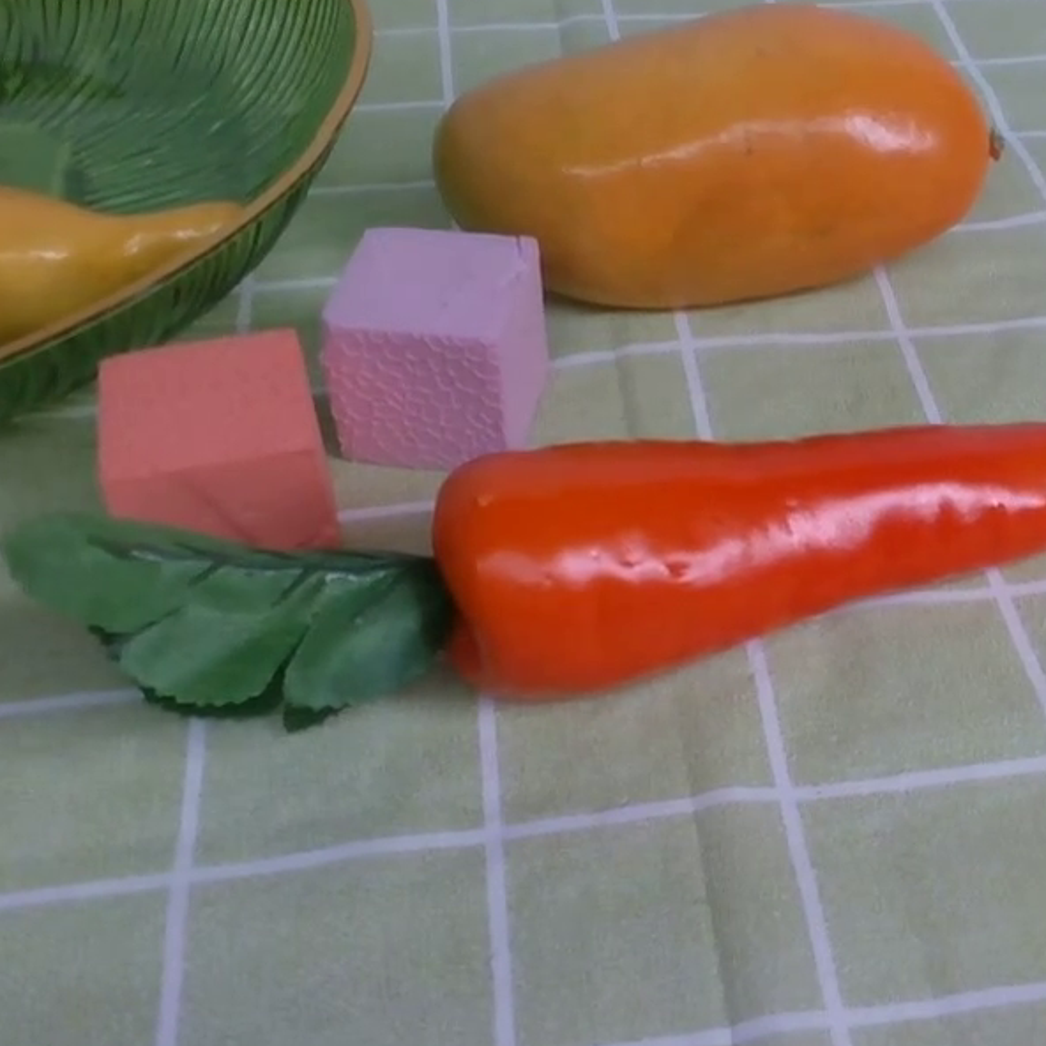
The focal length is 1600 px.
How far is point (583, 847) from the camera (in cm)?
26.0
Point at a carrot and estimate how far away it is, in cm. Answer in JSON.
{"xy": [631, 552], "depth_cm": 26.5}
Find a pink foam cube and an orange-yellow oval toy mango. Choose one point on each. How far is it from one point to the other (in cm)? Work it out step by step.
Pink foam cube: at (435, 331), depth: about 30.3 cm
Orange-yellow oval toy mango: at (750, 151), depth: about 33.9 cm
Gap across the image: about 7.3 cm
Depth gap = 33.9 - 30.3 = 3.6 cm
Total distance = sqrt(gap across the image^2 + depth gap^2) = sqrt(7.3^2 + 3.6^2) = 8.1 cm
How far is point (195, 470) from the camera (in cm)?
28.0
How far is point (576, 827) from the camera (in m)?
0.263
